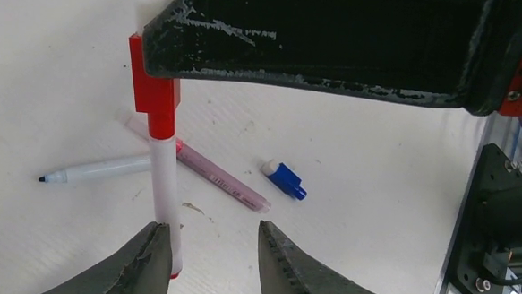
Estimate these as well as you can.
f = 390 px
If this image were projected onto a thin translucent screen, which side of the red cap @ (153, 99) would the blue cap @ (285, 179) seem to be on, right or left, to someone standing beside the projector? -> Right.
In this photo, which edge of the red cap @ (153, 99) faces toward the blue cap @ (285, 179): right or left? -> Right.
